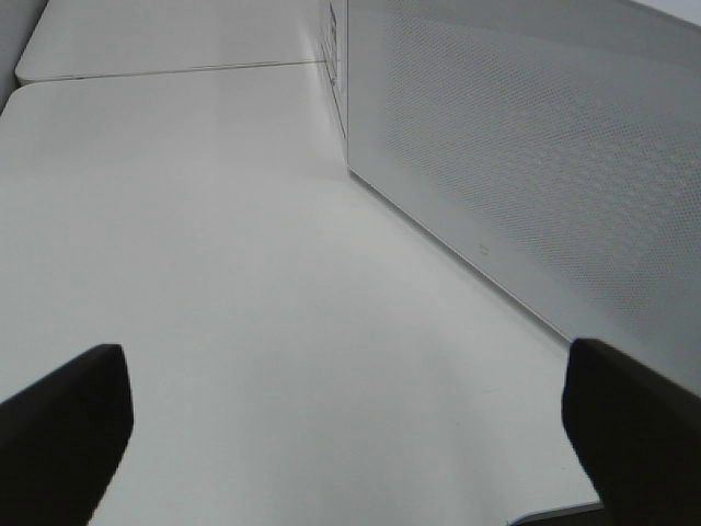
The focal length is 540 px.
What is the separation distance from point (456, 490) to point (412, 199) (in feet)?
0.750

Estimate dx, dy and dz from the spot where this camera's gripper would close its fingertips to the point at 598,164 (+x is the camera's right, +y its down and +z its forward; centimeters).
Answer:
(13.3, -7.1, 16.8)

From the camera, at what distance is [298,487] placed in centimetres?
33.9

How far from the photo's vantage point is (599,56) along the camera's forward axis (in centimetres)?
26.0

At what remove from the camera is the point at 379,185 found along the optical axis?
19.70 inches

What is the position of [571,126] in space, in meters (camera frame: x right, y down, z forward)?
(0.120, -0.061, 0.293)

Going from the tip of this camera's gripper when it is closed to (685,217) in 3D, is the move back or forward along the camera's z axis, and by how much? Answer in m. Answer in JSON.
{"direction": "forward", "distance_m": 0.139}

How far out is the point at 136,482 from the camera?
0.346 metres

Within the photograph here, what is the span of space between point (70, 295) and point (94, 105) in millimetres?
281

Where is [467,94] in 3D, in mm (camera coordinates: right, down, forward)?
(77, -93, 351)

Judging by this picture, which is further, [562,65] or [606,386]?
[562,65]

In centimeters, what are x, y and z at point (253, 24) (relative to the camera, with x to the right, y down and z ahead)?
(-13.0, -29.5, 74.7)

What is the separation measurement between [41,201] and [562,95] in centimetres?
47.6

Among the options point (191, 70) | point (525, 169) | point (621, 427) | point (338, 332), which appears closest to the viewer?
point (621, 427)

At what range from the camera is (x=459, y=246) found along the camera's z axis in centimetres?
44.1

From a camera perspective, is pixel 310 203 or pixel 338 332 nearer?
pixel 338 332

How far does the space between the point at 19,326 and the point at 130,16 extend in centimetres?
51.9

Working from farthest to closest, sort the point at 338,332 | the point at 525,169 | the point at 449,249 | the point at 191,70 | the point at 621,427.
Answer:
the point at 191,70
the point at 449,249
the point at 338,332
the point at 525,169
the point at 621,427

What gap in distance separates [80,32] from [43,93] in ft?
0.485

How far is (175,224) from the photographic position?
49.8 centimetres

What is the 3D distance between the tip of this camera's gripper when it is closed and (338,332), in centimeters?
29.4

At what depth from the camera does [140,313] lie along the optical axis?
0.433 m

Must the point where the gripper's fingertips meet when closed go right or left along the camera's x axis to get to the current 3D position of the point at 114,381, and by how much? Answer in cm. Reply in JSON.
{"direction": "left", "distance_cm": 4.8}

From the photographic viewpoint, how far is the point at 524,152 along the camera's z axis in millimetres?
331

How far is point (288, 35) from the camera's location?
72.2 centimetres

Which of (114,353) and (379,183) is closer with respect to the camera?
(114,353)

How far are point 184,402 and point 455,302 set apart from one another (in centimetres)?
21.3
